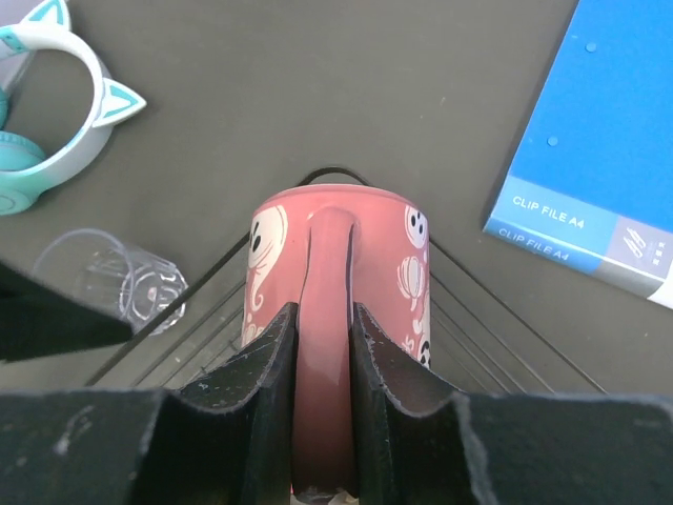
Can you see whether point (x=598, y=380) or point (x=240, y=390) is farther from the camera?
Point (x=598, y=380).

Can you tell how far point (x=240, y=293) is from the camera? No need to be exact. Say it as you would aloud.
Thirty-six centimetres.

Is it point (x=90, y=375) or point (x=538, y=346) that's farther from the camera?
Point (x=90, y=375).

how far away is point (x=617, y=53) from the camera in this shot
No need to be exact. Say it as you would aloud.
Thirty-two centimetres.

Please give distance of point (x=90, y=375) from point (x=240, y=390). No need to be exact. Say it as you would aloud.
Thirty-six centimetres.

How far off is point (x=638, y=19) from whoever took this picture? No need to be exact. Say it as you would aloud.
Thirty-three centimetres.

